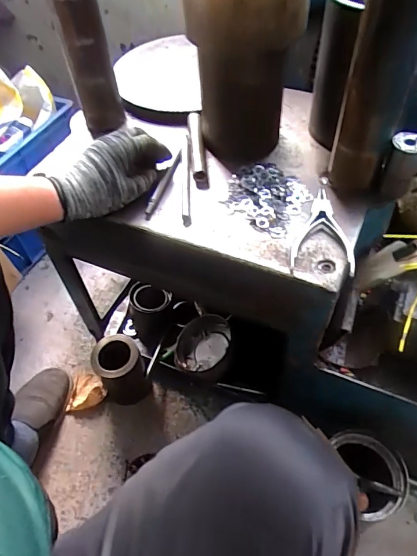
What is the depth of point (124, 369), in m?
0.772
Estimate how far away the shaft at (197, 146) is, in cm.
60.9
